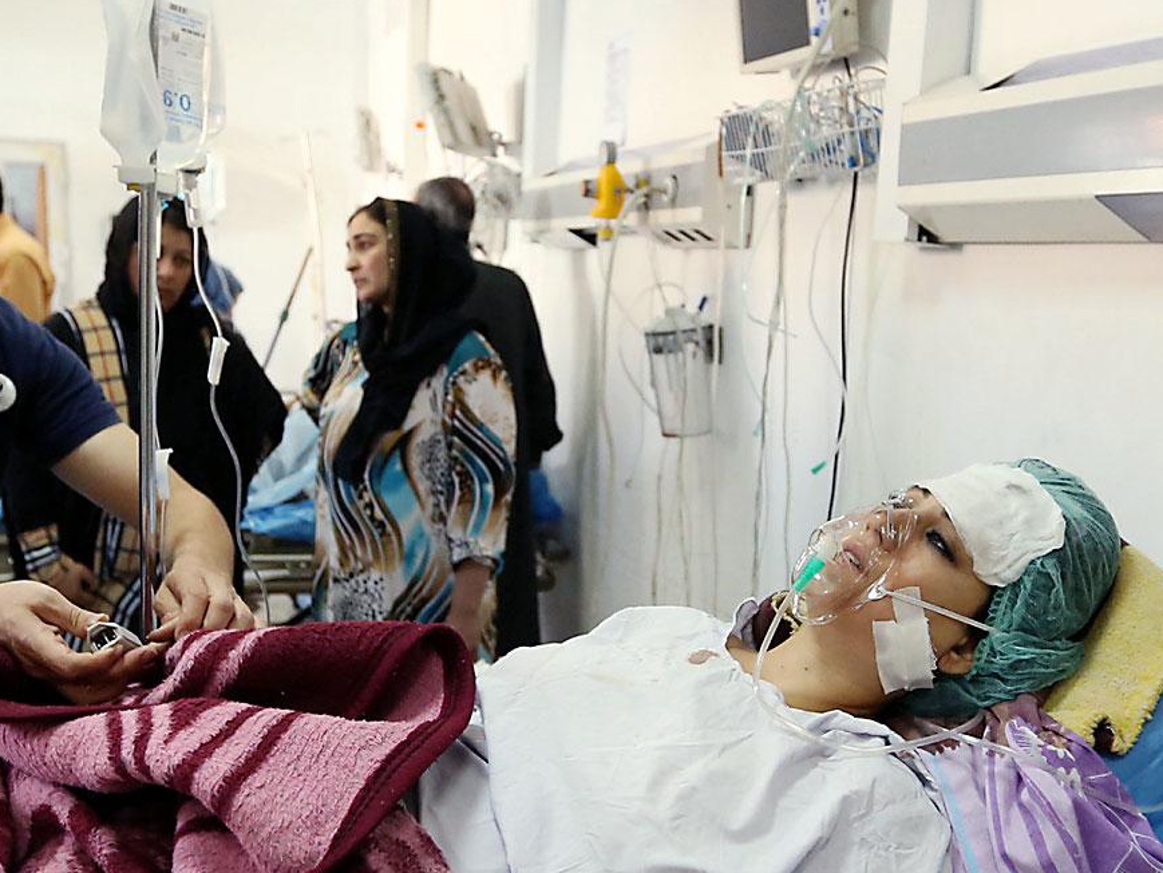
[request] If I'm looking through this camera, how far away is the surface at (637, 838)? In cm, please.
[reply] 110.8 cm
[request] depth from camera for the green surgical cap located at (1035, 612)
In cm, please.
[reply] 134.0 cm
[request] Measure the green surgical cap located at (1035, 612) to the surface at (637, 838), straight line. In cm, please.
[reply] 44.5 cm
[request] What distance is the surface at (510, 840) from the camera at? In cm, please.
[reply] 114.3 cm
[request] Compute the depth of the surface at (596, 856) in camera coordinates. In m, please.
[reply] 1.105 m
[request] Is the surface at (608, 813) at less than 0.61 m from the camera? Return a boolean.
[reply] false
